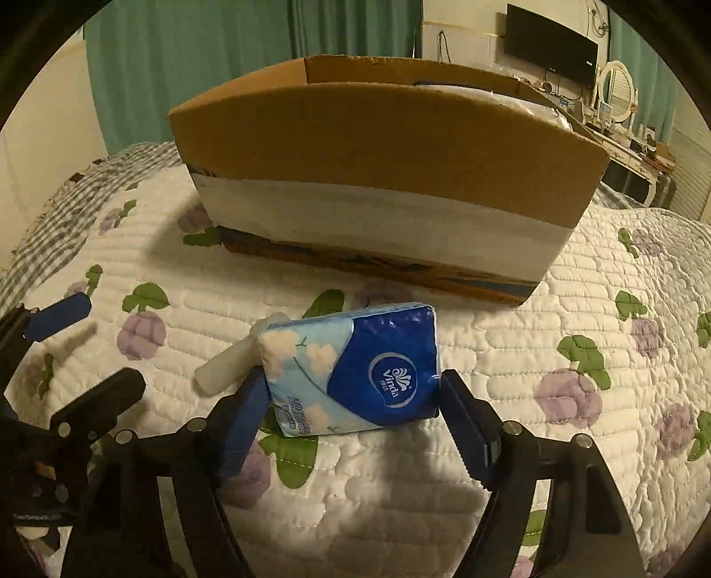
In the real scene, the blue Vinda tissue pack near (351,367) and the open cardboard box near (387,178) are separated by 74 mm, point to point.
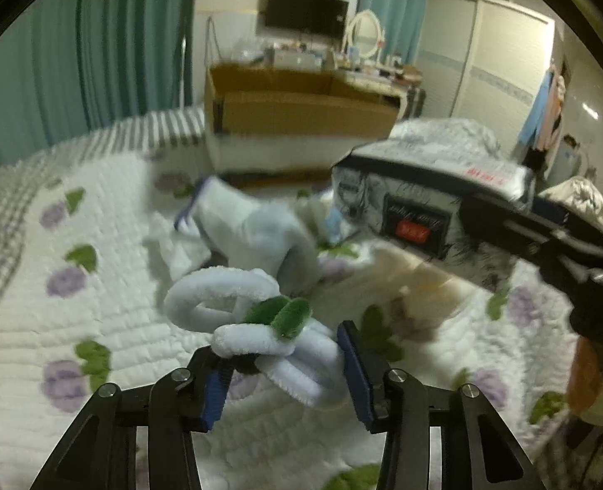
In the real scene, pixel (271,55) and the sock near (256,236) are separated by 1840 mm, point to point.
